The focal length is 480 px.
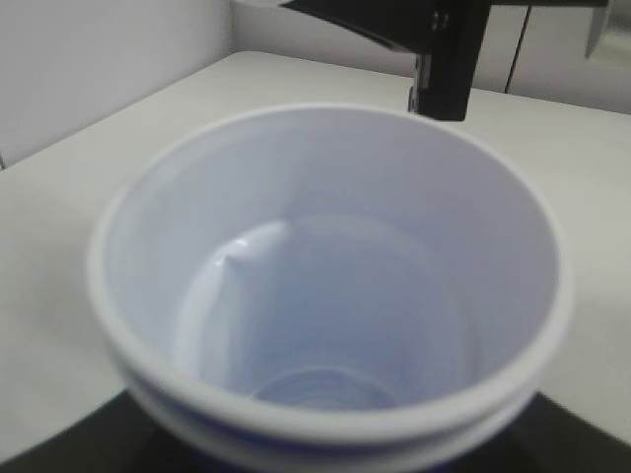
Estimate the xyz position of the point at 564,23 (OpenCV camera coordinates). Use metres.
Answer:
(0.285, -0.226, 0.560)

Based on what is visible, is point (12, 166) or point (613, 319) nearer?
point (613, 319)

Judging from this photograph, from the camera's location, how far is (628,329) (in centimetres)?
28.6

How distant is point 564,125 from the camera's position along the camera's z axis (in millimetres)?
530

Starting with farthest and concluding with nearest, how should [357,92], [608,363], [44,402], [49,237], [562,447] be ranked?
[357,92] → [49,237] → [608,363] → [44,402] → [562,447]

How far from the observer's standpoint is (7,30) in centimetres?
36.5

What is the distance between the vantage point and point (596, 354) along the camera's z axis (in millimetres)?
270

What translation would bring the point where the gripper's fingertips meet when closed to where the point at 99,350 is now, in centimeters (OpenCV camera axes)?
(-11.2, 3.4, 12.8)

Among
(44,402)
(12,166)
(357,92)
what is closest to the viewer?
(44,402)

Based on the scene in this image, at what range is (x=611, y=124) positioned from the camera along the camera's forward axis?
1.771 feet

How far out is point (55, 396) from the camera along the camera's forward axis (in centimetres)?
22.6

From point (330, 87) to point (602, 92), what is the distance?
0.325 metres

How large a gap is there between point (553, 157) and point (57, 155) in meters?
0.448

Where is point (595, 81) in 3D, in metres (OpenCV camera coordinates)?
(0.333, -0.166, 0.582)

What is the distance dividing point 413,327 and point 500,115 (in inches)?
19.18

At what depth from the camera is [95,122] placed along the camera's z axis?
1.550 ft

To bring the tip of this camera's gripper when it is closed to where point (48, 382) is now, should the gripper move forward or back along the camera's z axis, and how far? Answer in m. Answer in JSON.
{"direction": "forward", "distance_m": 0.111}

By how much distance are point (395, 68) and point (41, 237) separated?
474 mm

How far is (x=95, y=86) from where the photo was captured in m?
0.460

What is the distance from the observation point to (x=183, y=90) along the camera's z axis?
1.808 ft

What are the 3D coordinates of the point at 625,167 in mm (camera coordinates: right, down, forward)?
(289, -50, 457)

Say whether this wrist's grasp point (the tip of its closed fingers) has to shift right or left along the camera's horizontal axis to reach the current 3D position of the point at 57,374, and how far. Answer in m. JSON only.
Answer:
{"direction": "left", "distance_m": 0.126}

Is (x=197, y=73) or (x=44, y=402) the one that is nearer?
(x=44, y=402)

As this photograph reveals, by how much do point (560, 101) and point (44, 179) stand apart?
57.5cm

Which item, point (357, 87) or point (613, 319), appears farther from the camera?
point (357, 87)

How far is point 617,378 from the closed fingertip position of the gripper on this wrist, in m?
0.214

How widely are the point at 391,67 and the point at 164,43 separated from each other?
0.285 metres
